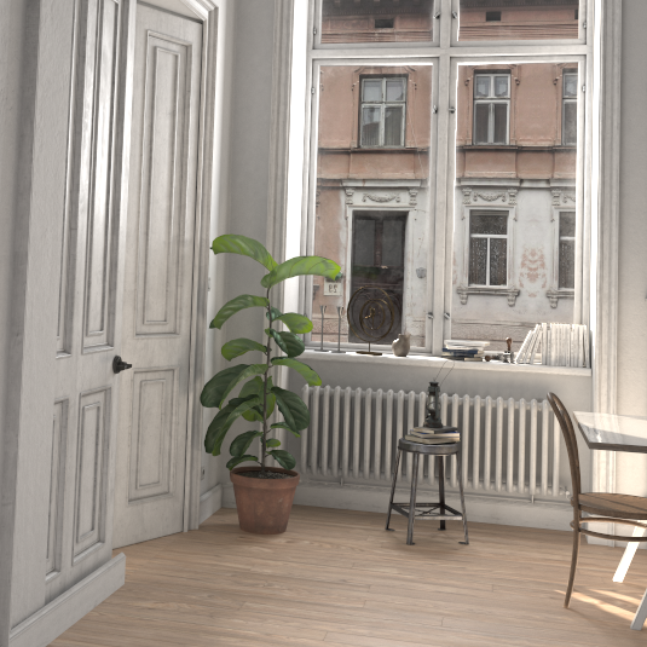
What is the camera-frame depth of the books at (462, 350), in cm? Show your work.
Opposite edges: (442, 351), (482, 352)
Real span parallel to the image plane: about 24.4 cm
Span in the image = sqrt((482 - 442)^2 + (352 - 351)^2) = 40 px
Focal length: about 1070 px
Distance from the camera = focal length * real span / span in the image = 1070 * 24.4 / 40 = 652.7 cm
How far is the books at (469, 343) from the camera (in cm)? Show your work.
Opposite edges: (443, 342), (489, 345)
Real span parallel to the image plane: about 28.1 cm
Span in the image = sqrt((489 - 443)^2 + (345 - 342)^2) = 46 px
Distance from the camera = focal length * real span / span in the image = 1070 * 28.1 / 46 = 653.6 cm
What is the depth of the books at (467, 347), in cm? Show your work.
Opposite edges: (444, 345), (484, 347)
Real span parallel to the image plane: about 24.1 cm
Span in the image = sqrt((484 - 444)^2 + (347 - 345)^2) = 40 px
Distance from the camera = focal length * real span / span in the image = 1070 * 24.1 / 40 = 644.7 cm
